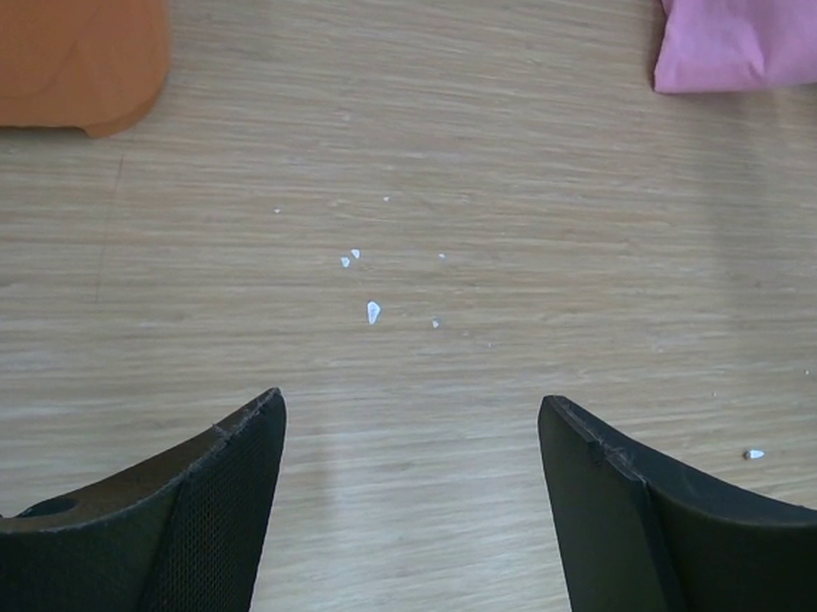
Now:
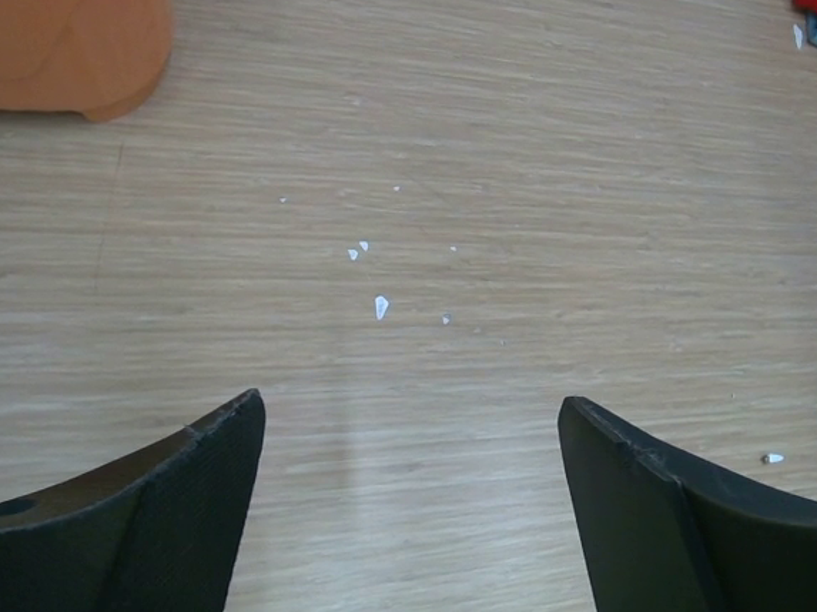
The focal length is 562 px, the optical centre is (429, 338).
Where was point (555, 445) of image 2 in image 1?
[538, 444]
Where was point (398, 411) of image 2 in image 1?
[391, 412]
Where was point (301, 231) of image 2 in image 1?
[295, 240]
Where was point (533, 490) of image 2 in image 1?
[524, 487]
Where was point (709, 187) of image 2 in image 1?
[686, 195]
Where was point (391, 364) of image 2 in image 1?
[383, 367]
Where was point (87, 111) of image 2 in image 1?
[89, 127]
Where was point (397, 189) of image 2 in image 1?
[386, 199]
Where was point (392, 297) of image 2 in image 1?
[384, 302]
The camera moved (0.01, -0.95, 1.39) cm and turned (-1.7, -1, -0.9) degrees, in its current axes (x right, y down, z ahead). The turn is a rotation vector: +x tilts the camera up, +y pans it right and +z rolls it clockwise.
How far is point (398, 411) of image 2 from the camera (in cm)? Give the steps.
Same point in image 1: (391, 412)
Lens distortion: small
Without the rotation = (391, 412) rotated by (1.7, 1, 0.9) degrees = (400, 395)
Shift in y = 395 - 411 = -16 px
Pixels from centre = 395 - 338 = 57 px
Depth = (focal length · move down - pixels from centre · move ahead) / shift = (562 · (-0.95) - 57 · 1.39) / (-16) = (-533.9 - 79.23) / (-16) = -613.13 / (-16) = 38.3 cm
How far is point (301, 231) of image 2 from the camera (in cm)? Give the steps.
Same point in image 1: (295, 240)
Lens distortion: small
Without the rotation = (295, 240) rotated by (1.7, 1, 0.9) degrees = (306, 221)
Shift in y = 221 - 231 = -10 px
Pixels from centre = 221 - 338 = -117 px
Depth = (focal length · move down - pixels from centre · move ahead) / shift = (562 · (-0.95) - (-117) · 1.39) / (-10) = (-533.9 - (-162.63)) / (-10) = -371.27 / (-10) = 37.1 cm
